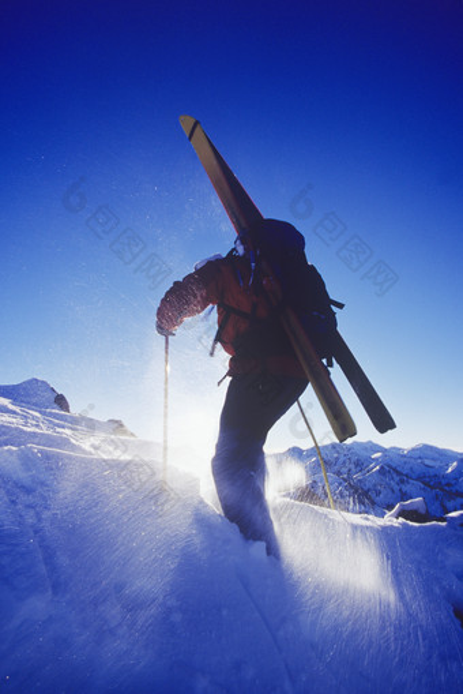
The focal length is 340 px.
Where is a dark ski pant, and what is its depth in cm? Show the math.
Location: (248, 449)
Opposite edges: (244, 536), (260, 372)
Span in the image = √((260 - 244)² + (536 - 372)²) = 165 px
Physical span ≈ 70.4 cm
Depth = focal length × physical span / span in the image = 340 × 70.4 / 165 = 145.1 cm
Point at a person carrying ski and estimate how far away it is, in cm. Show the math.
Location: (249, 359)
Opposite edges: (249, 539), (263, 220)
Span in the image = √((263 - 249)² + (539 - 220)²) = 319 px
Physical span ≈ 142.8 cm
Depth = focal length × physical span / span in the image = 340 × 142.8 / 319 = 152.2 cm
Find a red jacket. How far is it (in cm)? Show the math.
Location: (233, 315)
Opposite edges: (185, 277), (304, 375)
Span in the image = √((304 - 185)² + (375 - 277)²) = 154 px
Physical span ≈ 71.0 cm
Depth = focal length × physical span / span in the image = 340 × 71.0 / 154 = 156.8 cm
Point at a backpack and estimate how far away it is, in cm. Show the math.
Location: (298, 281)
Opposite edges: (266, 220), (331, 364)
Span in the image = √((331 - 266)² + (364 - 220)²) = 158 px
Physical span ≈ 74.7 cm
Depth = focal length × physical span / span in the image = 340 × 74.7 / 158 = 160.7 cm
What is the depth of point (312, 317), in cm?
158.9
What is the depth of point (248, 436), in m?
1.480
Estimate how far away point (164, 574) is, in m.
0.890
